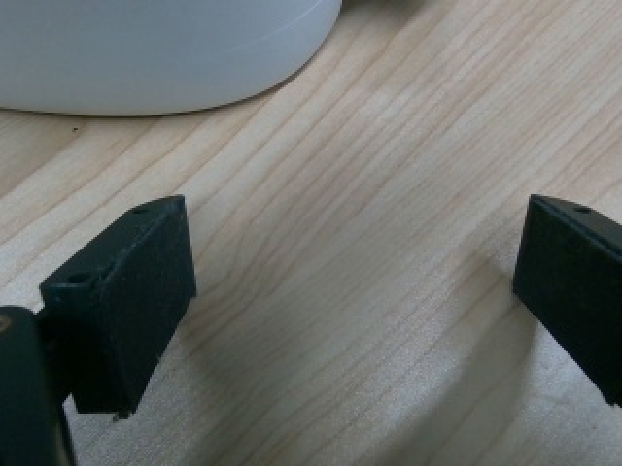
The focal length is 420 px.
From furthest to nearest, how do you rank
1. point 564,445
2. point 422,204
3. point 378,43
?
point 378,43
point 422,204
point 564,445

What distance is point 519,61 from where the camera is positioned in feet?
0.429

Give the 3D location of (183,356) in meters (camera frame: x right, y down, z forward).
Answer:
(-0.029, 0.028, 0.096)

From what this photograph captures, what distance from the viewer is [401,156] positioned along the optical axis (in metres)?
0.117

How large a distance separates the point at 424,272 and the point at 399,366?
2.3 cm

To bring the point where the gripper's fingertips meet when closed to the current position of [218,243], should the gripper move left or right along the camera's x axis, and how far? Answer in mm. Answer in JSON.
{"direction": "left", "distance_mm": 37}

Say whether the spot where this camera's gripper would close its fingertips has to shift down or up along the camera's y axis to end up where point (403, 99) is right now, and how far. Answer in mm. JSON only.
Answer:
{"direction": "up", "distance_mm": 42}

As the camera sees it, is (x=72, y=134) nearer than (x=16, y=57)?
No

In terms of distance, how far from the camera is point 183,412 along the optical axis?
9.1cm

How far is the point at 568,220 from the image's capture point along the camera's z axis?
0.074 meters

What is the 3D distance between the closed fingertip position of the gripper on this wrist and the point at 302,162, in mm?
28

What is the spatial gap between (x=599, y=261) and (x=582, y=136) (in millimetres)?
71

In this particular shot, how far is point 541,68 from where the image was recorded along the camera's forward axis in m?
0.129

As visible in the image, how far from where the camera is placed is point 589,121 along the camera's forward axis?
0.121 meters

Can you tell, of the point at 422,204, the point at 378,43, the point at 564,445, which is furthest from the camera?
the point at 378,43

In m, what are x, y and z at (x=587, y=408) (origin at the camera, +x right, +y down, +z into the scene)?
(0.060, 0.038, 0.089)

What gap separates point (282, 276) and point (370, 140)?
0.153 ft

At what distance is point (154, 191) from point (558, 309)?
0.099 metres

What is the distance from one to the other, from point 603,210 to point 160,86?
0.121 metres

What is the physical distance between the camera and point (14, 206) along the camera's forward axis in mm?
113

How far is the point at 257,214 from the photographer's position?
0.110m

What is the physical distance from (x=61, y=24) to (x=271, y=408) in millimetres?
95

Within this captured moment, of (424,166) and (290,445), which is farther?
(424,166)

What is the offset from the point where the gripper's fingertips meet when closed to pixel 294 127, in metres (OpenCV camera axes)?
(-0.019, -0.033, 0.011)

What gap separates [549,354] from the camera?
94 mm

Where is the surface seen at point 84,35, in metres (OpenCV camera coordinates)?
(-0.051, -0.044, 0.096)

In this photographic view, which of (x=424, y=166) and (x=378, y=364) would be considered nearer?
(x=378, y=364)
